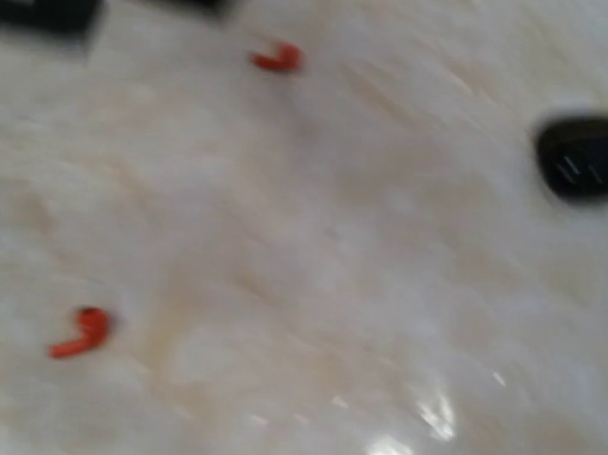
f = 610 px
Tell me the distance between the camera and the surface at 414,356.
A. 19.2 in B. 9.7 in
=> B
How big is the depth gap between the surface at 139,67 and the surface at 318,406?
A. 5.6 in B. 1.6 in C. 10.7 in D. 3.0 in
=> A
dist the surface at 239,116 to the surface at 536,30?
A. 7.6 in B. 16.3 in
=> A
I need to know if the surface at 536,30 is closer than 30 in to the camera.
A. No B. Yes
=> B
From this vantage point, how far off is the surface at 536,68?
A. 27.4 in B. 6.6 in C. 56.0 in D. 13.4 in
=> D
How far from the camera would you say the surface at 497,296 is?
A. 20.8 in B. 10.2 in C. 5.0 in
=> B
